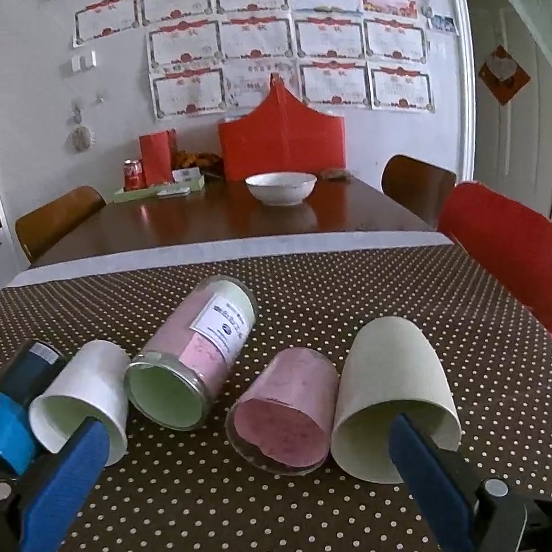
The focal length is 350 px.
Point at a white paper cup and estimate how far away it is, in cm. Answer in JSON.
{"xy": [86, 387], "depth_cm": 21.5}
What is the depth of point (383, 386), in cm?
17.8
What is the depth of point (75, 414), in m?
0.233
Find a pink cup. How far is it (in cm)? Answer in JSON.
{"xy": [279, 425], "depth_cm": 22.3}
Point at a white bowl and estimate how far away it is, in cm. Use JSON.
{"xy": [279, 187], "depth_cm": 72.6}
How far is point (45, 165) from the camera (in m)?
1.188
